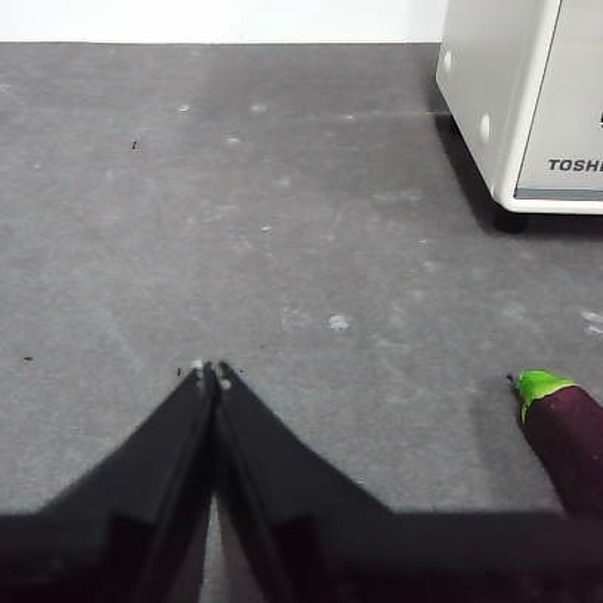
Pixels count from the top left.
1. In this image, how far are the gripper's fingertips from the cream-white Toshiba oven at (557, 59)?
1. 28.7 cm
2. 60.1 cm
1. 28.7 cm
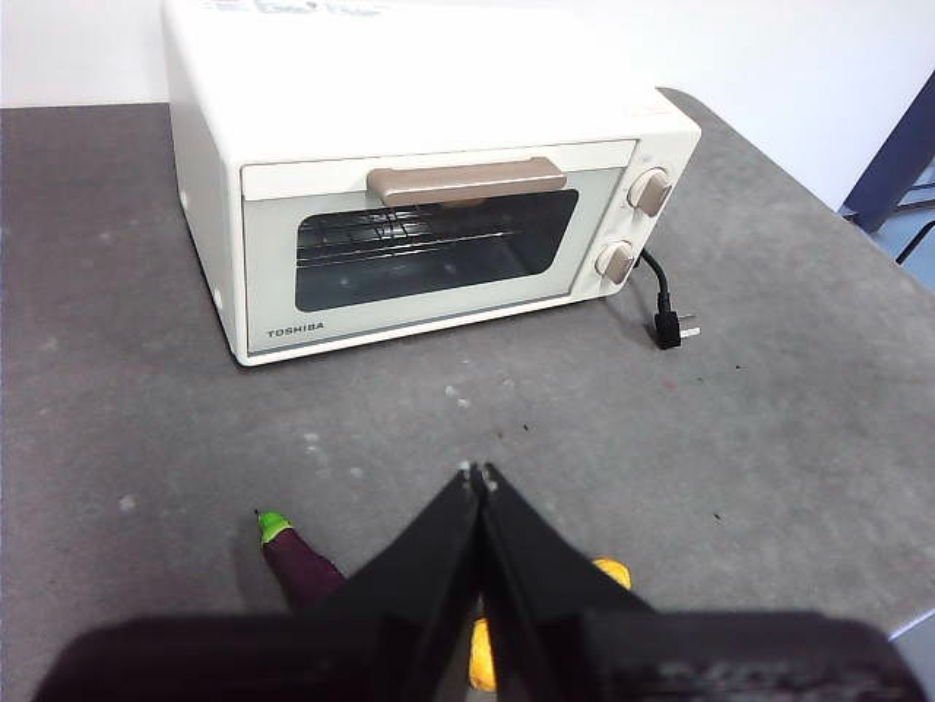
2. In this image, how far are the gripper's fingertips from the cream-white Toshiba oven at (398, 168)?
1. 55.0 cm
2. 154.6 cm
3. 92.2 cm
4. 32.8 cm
4. 32.8 cm
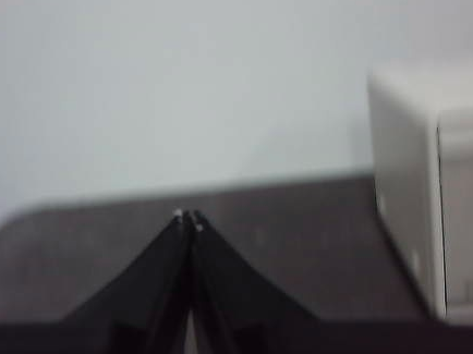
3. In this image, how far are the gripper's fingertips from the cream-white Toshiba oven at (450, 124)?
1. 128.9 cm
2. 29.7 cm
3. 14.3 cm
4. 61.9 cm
2. 29.7 cm
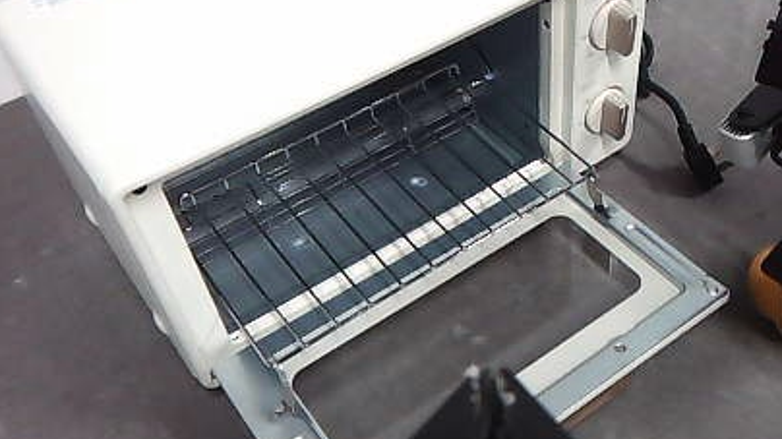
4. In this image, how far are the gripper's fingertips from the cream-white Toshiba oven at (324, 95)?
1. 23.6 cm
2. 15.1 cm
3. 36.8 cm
3. 36.8 cm
